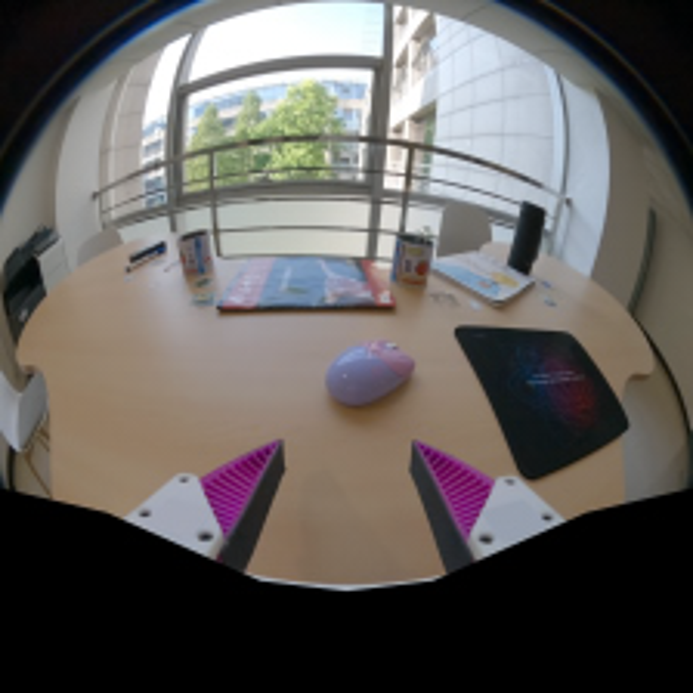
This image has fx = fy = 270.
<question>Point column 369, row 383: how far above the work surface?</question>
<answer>~0.9 in.</answer>
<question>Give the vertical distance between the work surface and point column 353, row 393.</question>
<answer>~0.6 in.</answer>
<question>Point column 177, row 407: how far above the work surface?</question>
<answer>~0.0 in.</answer>
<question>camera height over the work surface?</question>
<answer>~8.3 in.</answer>
